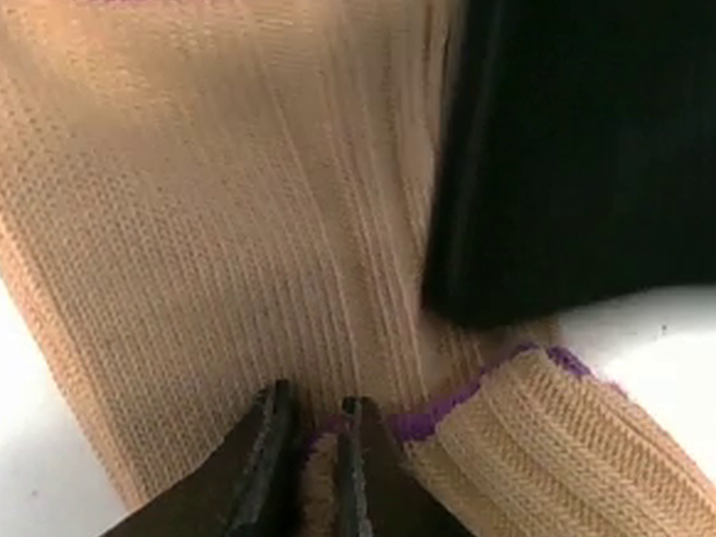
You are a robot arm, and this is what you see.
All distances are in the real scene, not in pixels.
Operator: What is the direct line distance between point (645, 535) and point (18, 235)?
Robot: 10.2 cm
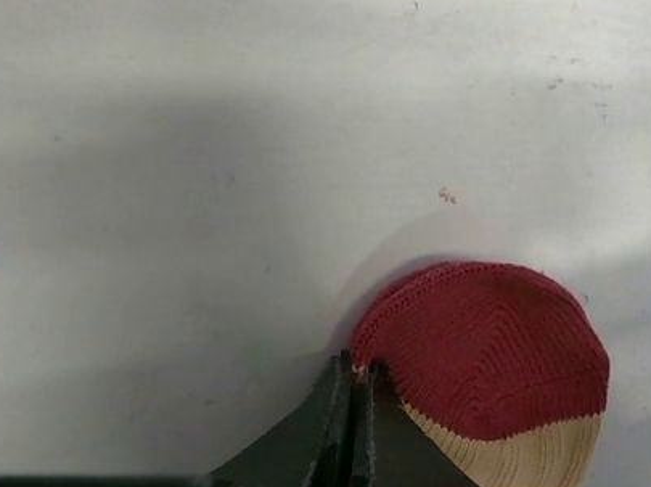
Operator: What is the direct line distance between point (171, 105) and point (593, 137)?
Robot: 12.4 cm
